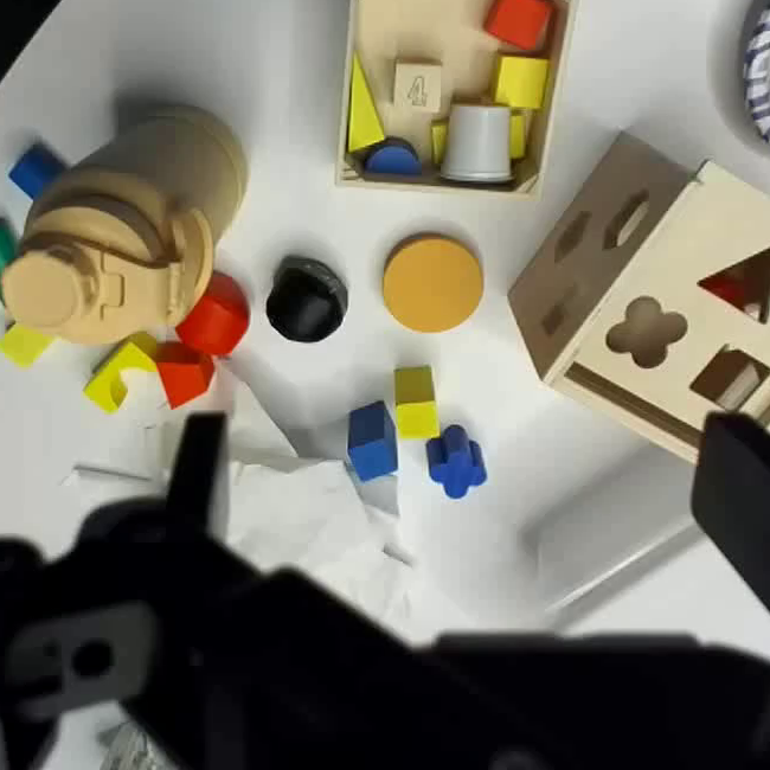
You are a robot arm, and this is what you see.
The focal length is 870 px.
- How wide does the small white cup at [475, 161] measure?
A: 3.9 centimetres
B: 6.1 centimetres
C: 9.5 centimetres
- A
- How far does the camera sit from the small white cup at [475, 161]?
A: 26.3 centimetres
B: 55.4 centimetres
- B
